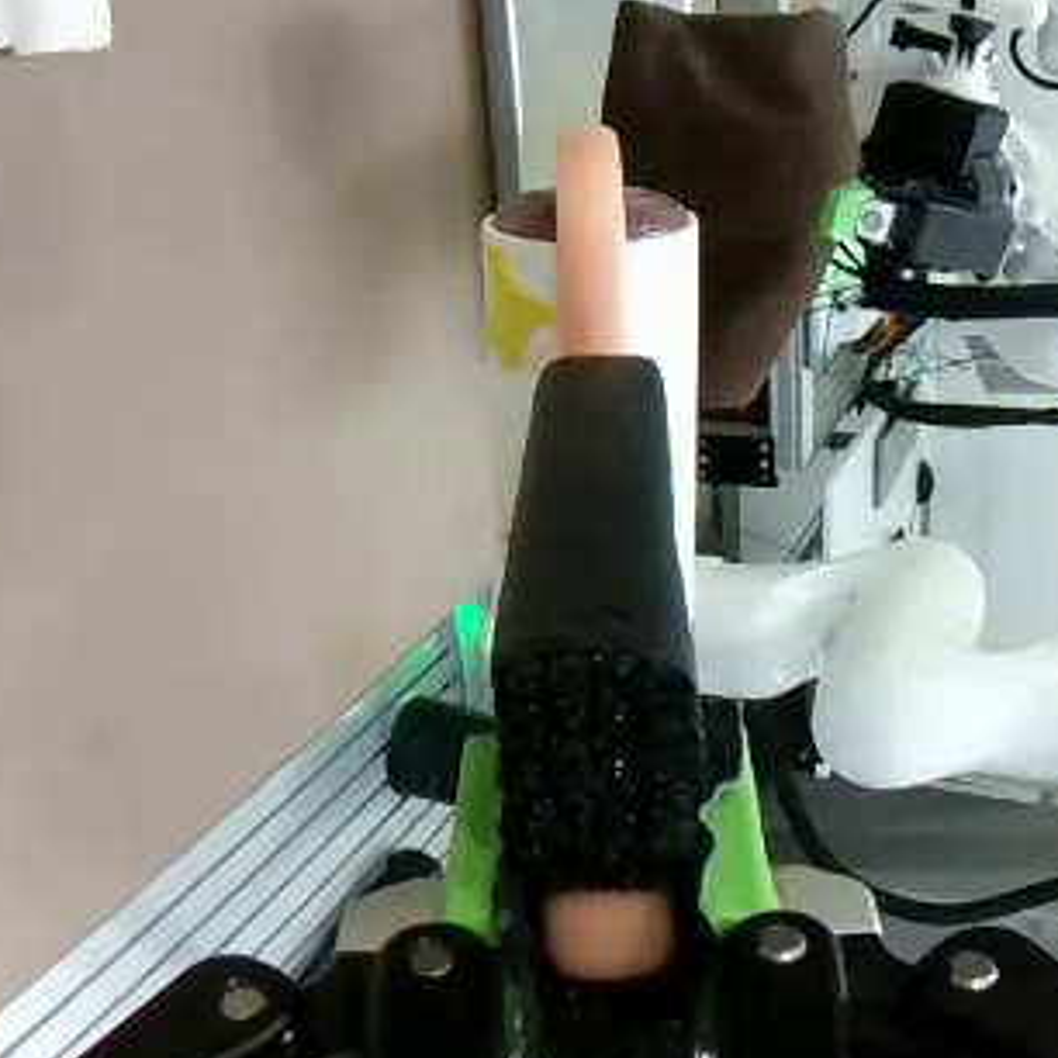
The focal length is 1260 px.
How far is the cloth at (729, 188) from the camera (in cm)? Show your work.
Real size ≈ 15.7 cm
Endpoints: (729, 15), (729, 406)
Apparent size = 406 − 15 = 391 px
Depth = focal length × real size ÷ apparent size = 1260 × 15.7 ÷ 391 = 50.6 cm
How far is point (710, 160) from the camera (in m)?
0.47
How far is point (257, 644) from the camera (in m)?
0.54
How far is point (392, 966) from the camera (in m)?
0.10
